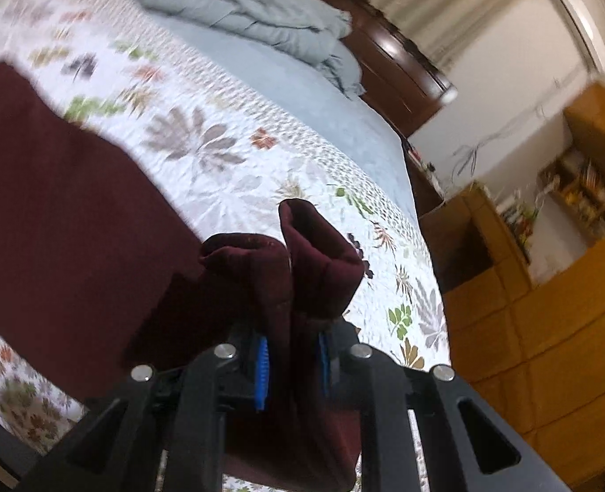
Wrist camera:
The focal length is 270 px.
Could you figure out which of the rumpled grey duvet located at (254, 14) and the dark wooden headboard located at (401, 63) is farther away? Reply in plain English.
Between the rumpled grey duvet located at (254, 14) and the dark wooden headboard located at (401, 63), the more distant from the lens is the dark wooden headboard.

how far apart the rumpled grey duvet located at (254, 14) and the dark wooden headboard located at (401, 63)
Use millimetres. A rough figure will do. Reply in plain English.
The direct distance between the rumpled grey duvet located at (254, 14) and the dark wooden headboard located at (401, 63) works out to 1185 millimeters.

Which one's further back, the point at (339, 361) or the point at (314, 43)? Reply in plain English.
Of the point at (339, 361) and the point at (314, 43), the one farther from the camera is the point at (314, 43).

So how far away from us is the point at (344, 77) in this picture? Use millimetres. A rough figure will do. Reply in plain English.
Along the camera's viewing axis, the point at (344, 77) is 1281 millimeters out.

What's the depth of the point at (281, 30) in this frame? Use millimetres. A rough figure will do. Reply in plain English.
Judging by eye, the point at (281, 30) is 919 millimeters from the camera.

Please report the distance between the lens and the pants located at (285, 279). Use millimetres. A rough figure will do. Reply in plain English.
The estimated depth of the pants located at (285, 279) from the camera is 98 millimeters.

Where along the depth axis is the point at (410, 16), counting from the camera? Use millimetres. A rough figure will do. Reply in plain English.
The camera depth at the point at (410, 16) is 1248 millimeters.

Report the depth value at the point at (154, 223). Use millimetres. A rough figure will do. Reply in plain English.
Measured from the camera, the point at (154, 223) is 238 millimeters away.

